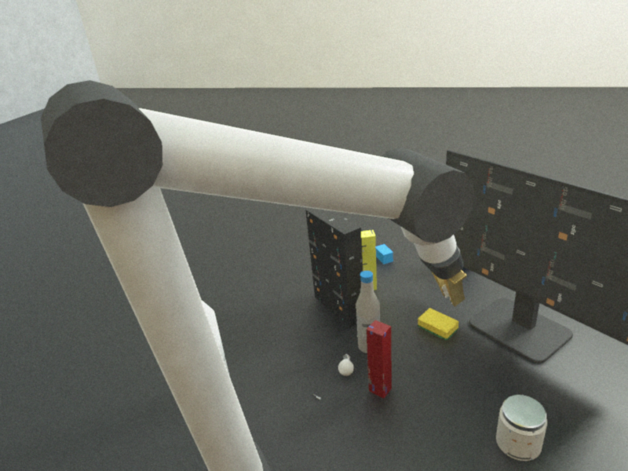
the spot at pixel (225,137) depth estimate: 52.5 cm
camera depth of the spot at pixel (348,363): 120.5 cm
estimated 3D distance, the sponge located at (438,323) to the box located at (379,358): 29.5 cm
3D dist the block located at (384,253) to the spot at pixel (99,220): 121.1 cm
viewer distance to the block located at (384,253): 162.6 cm
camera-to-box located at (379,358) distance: 108.8 cm
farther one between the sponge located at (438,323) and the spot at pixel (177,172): the sponge located at (438,323)
